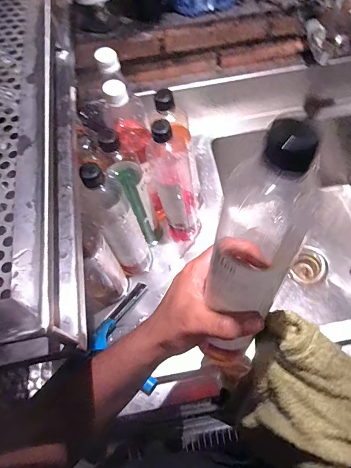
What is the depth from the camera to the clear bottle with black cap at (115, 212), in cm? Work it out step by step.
Edge pixels: (83, 163), (146, 272)
True size across the view ≈ 21.1 cm
Apparent size = √((146 - 83)² + (272 - 163)²) = 126 px
Focal length ≈ 350 px
Depth = focal length × true size / apparent size = 350 × 21.1 / 126 = 58.6 cm
